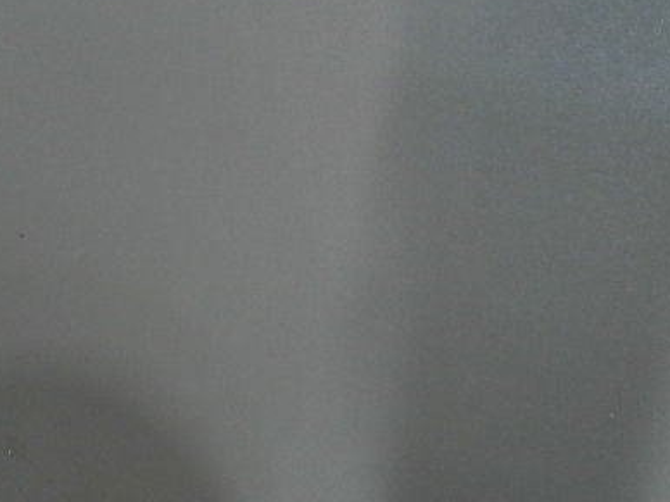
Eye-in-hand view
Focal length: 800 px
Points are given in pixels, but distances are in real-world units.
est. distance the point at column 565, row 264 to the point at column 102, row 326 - 0.201 m
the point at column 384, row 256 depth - 0.317 m
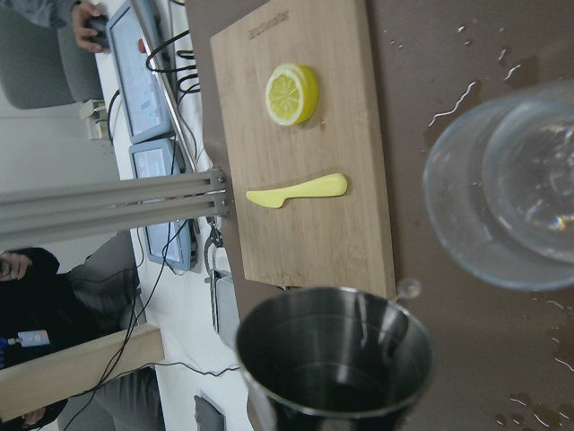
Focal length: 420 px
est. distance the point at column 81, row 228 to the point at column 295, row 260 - 0.247 m
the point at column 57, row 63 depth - 1.752 m
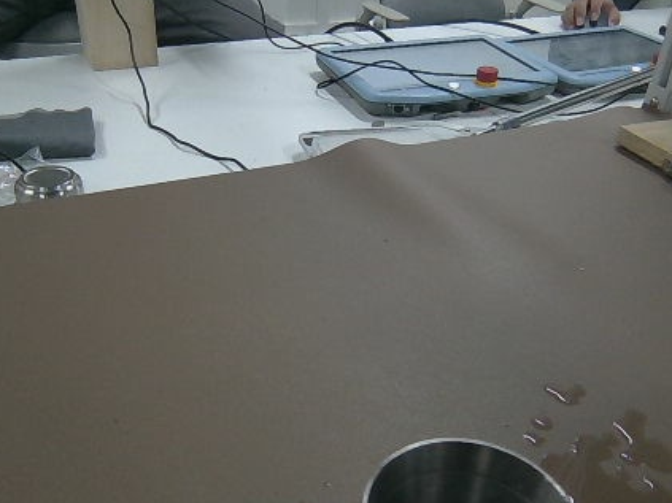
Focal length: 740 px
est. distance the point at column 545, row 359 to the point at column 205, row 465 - 0.186 m
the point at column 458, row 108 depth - 0.982 m
